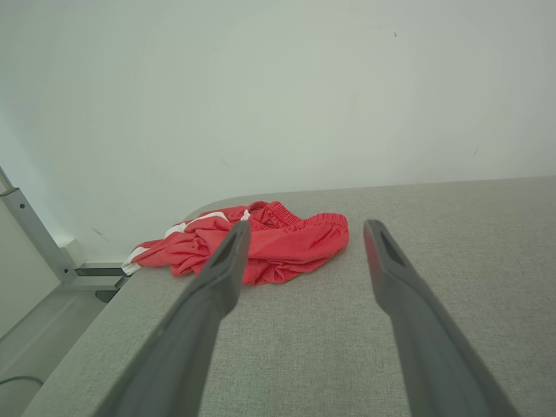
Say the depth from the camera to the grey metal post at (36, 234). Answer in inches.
~33.5 in
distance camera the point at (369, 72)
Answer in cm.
~57.2 cm
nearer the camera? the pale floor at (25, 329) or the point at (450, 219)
The point at (450, 219)
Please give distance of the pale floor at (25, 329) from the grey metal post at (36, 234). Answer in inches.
~10.7 in
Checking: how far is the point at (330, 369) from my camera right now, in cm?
~22.8 cm
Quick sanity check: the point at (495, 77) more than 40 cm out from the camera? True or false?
True
